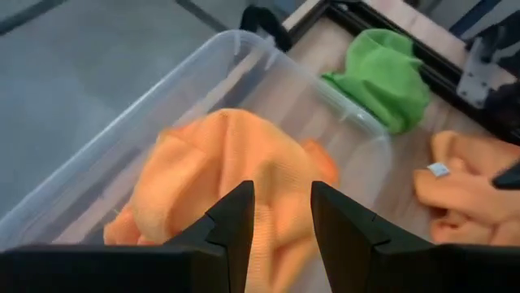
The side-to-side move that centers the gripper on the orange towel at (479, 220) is 287 mm to the right.
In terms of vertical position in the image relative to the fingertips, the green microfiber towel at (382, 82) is further up.
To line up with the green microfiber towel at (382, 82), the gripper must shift right.
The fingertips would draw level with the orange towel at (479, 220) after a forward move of 206 mm.
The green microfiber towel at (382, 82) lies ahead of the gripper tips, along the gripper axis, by 299 mm.
